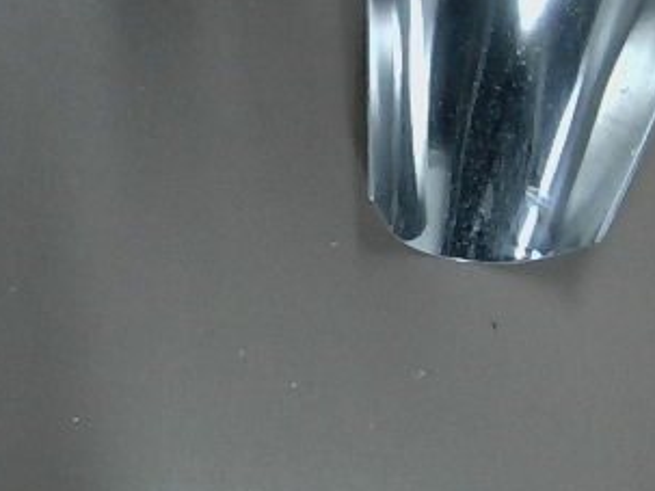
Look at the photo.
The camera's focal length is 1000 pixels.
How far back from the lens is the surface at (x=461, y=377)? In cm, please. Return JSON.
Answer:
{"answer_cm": 31.5}
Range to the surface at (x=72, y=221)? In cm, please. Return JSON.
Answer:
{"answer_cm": 29.6}
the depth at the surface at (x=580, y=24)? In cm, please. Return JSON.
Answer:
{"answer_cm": 28.8}
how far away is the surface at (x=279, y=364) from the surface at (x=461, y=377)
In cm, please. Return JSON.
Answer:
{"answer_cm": 5.6}
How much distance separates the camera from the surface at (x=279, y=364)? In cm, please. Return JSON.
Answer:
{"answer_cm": 30.6}
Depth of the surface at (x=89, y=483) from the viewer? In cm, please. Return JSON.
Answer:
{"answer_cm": 29.9}
